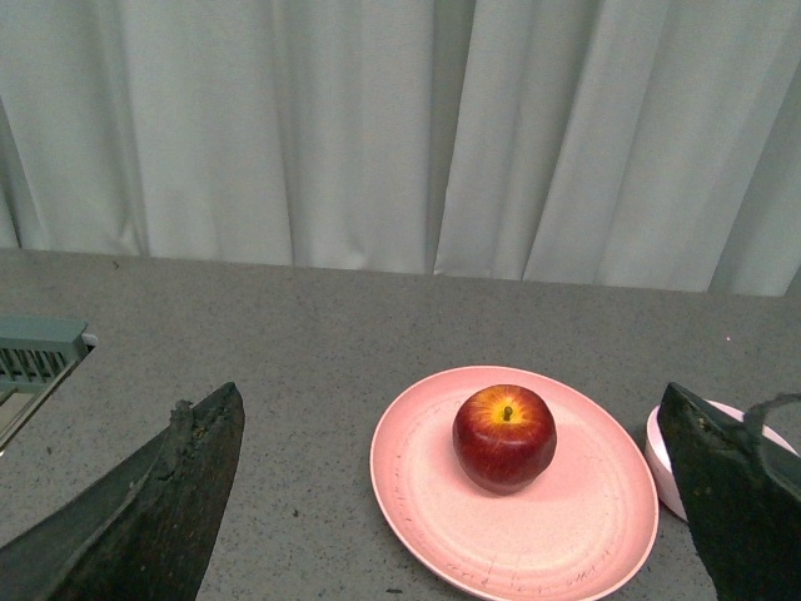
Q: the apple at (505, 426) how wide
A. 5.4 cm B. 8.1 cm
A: B.
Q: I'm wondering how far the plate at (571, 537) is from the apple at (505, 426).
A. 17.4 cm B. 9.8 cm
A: B.
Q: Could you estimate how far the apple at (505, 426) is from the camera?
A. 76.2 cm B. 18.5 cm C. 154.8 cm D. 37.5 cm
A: D.
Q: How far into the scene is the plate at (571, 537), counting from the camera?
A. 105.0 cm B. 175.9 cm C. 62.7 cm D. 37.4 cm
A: D.
